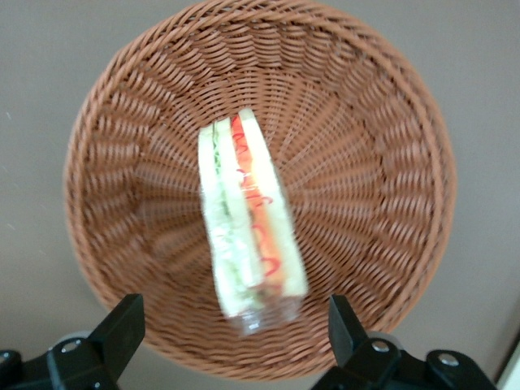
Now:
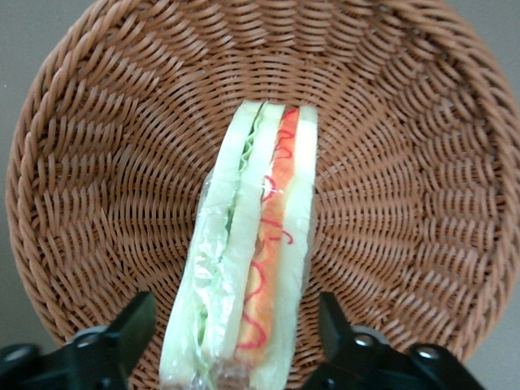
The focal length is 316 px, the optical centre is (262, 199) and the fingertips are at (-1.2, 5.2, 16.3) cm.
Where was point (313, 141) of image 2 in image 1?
[257, 131]
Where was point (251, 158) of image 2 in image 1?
[222, 164]
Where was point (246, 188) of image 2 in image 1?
[227, 184]
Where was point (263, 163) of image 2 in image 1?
[231, 162]
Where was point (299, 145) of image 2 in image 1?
[249, 139]
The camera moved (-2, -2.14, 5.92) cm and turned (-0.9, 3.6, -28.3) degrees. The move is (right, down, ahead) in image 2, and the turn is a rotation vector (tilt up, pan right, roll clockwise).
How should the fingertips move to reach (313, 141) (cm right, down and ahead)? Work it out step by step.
In image 1: (257, 131)
Lens distortion: small
Corrected for the turn = (257, 131) rotated by (0.9, -3.6, 28.3) degrees = (272, 127)
Shift in x = 272 − 313 = -41 px
Pixels from centre = 272 − 262 = 10 px
Depth = (focal length × move right − pixels from centre × move ahead) / shift = (316 × (-2) − 10 × 5.92) / (-41) = (-632 − 59.2) / (-41) = -691.2 / (-41) = 16.9 cm
Right of the camera = (x − centre x) × depth / focal length = (313 − 262) × 16.9 / 316 = 2.7 cm
Down from the camera = (y − centre y) × depth / focal length = (141 − 199) × 16.9 / 316 = -3.1 cm
From the fingertips = (right, down, depth) − fingertips = (2.7, -3.1, 16.9) − (-1.2, 5.2, 16.3) = (3.9, -8.3, 0.6) cm
Between the fingers? no
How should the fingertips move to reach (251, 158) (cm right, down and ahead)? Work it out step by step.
In image 1: (222, 164)
Lens distortion: small
Corrected for the turn = (222, 164) rotated by (0.9, -3.6, 28.3) degrees = (225, 139)
Shift in x = 225 − 251 = -26 px
Pixels from centre = 225 − 262 = -37 px
Depth = (focal length × move right − pixels from centre × move ahead) / shift = (316 × (-2) − (-37) × 5.92) / (-26) = (-632 − (-219.04)) / (-26) = -412.96 / (-26) = 15.9 cm
Right of the camera = (x − centre x) × depth / focal length = (251 − 262) × 15.9 / 316 = -0.6 cm
Down from the camera = (y − centre y) × depth / focal length = (158 − 199) × 15.9 / 316 = -2.1 cm
From the fingertips = (right, down, depth) − fingertips = (-0.6, -2.1, 15.9) − (-1.2, 5.2, 16.3) = (0.6, -7.3, -0.4) cm
Between the fingers? no
